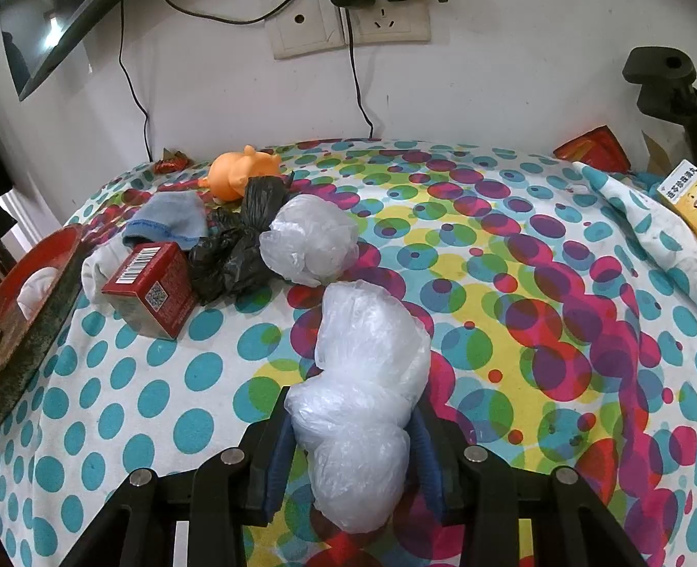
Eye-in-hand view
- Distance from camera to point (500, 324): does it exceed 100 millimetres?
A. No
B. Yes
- B.
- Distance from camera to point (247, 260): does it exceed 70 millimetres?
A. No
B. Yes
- B.
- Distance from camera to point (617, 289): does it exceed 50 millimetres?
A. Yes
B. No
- A.
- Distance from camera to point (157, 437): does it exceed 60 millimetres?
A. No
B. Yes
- B.
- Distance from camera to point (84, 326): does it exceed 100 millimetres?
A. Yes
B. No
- A.
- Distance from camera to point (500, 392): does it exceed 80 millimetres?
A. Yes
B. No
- A.
